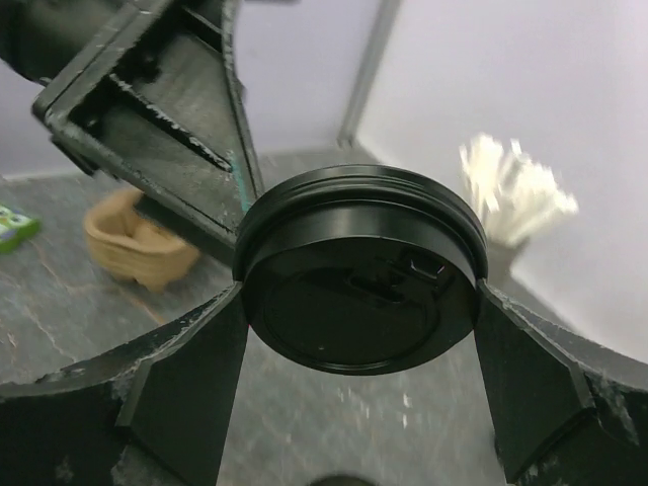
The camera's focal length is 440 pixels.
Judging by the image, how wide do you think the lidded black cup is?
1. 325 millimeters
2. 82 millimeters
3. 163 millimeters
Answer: 2
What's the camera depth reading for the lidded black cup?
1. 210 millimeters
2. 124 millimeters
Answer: 2
